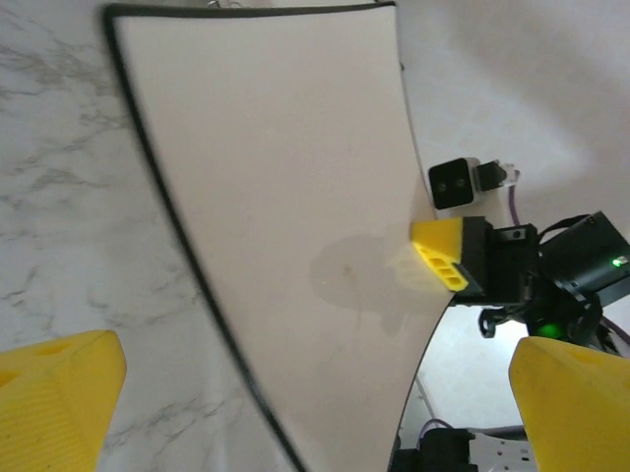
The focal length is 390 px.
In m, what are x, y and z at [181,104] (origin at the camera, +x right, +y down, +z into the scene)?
(-0.035, -0.035, 0.103)

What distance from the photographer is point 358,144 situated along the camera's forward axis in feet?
0.69

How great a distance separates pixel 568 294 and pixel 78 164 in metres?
0.45

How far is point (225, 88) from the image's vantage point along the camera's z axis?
118 mm

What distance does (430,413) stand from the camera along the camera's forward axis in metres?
0.88

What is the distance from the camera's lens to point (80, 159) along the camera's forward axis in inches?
12.84

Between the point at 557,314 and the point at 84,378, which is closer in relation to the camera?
the point at 84,378

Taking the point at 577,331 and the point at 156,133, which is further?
the point at 577,331

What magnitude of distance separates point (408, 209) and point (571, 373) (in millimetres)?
196

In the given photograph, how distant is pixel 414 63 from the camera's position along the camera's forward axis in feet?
2.23

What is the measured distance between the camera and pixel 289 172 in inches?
5.93

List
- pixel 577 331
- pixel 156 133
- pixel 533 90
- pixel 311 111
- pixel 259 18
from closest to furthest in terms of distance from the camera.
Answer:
pixel 156 133 < pixel 259 18 < pixel 311 111 < pixel 577 331 < pixel 533 90

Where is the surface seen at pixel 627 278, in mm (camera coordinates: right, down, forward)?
(262, 37, 318)

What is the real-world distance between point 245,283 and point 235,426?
1.049 ft

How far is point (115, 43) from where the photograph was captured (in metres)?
0.09

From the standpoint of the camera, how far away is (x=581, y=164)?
631mm

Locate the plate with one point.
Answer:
[295,216]

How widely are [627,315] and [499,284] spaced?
0.46 meters
